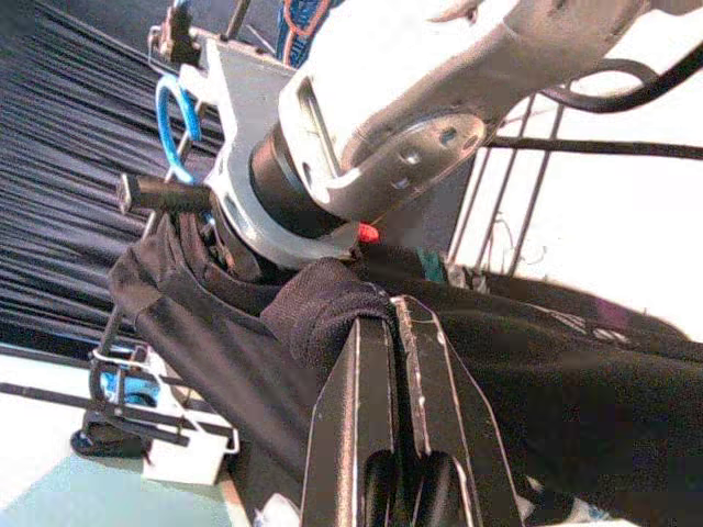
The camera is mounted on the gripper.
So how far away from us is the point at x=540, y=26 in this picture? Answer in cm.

10.3 cm

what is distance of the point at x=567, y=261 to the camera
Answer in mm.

975 mm

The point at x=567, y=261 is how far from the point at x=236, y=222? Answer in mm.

961 mm

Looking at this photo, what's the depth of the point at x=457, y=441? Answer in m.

0.065 m

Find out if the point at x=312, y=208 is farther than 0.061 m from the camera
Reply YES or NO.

YES

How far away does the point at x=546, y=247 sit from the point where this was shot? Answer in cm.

101.3 cm

